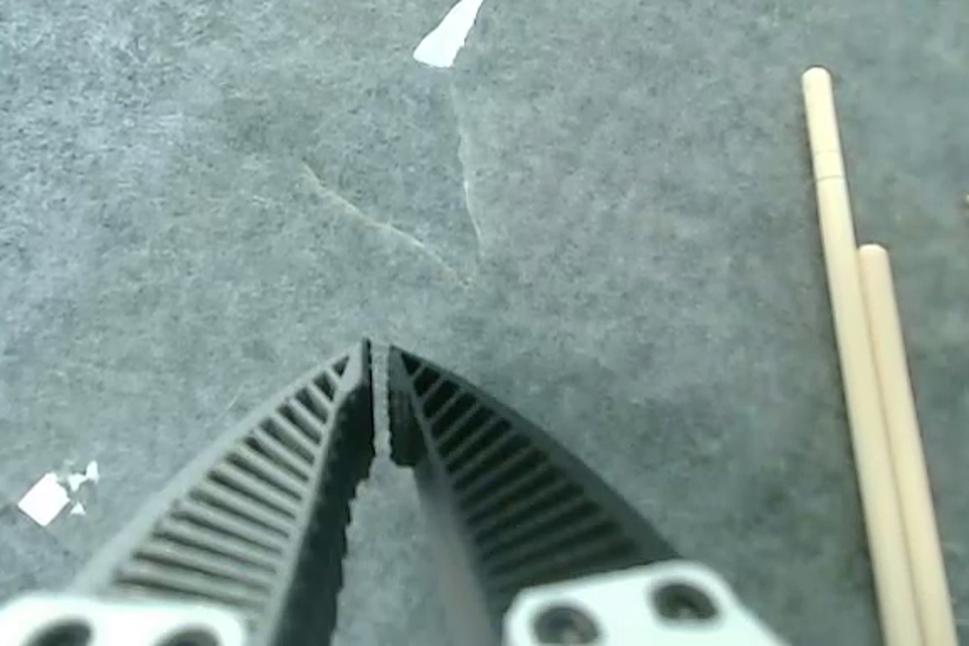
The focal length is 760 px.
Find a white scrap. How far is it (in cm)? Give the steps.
Location: (453, 22)
Opposite edges: (425, 65), (484, 2)
Size in pixels = √((484 - 425)² + (65 - 2)²) = 86 px
Actual size ≈ 2.1 cm
Depth = focal length · actual size / size in pixels = 760 · 2.1 / 86 = 18.6 cm
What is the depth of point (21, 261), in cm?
16.5
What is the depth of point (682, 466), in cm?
14.9
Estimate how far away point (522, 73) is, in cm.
17.4
